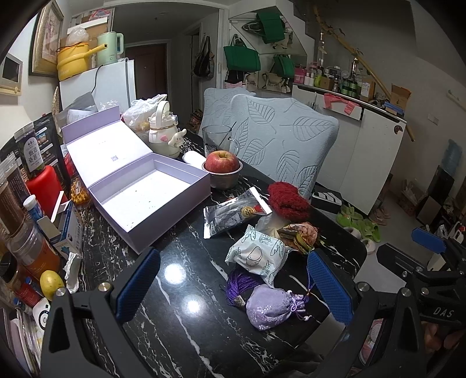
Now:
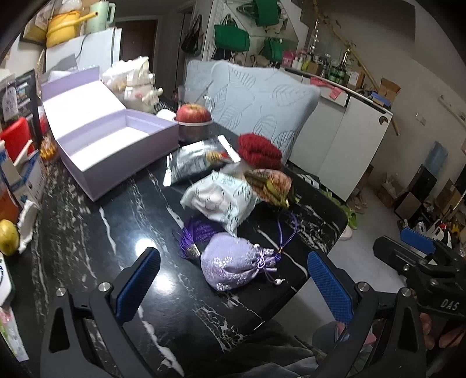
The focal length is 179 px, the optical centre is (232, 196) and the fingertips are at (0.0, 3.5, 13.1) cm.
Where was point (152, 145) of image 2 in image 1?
[188, 198]
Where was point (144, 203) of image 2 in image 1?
[188, 256]
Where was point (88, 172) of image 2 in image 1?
[133, 231]
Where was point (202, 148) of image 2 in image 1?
[237, 205]
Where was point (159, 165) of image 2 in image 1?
[196, 217]
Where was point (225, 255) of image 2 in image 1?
[266, 304]
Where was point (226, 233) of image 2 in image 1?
[266, 285]
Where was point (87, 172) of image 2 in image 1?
[132, 231]
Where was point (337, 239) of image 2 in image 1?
[356, 273]
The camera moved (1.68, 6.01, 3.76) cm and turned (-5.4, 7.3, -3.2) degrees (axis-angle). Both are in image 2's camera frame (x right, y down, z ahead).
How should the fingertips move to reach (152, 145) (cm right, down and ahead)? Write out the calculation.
Match in image 1: (188, 198)
Lens distortion: too large to triangulate
Depth by eye: about 30.1 cm
Right of the camera: about -14.9 cm
Down from the camera: about -9.5 cm
Offset = (right, down, depth) - fingertips = (-14.9, -9.5, 30.1) - (0.0, 3.5, 13.1) = (-14.9, -13.0, 17.0) cm
Is that point where the fingertips would close? no
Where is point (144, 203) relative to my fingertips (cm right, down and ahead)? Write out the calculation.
Match in image 1: (188, 256)
Lens distortion: too large to triangulate
Depth by eye: about 24.2 cm
Right of the camera: about -13.0 cm
Down from the camera: about 0.9 cm
Offset = (right, down, depth) - fingertips = (-13.0, 0.9, 24.2) - (0.0, 3.5, 13.1) = (-13.0, -2.6, 11.1) cm
Is that point where the fingertips would close? no
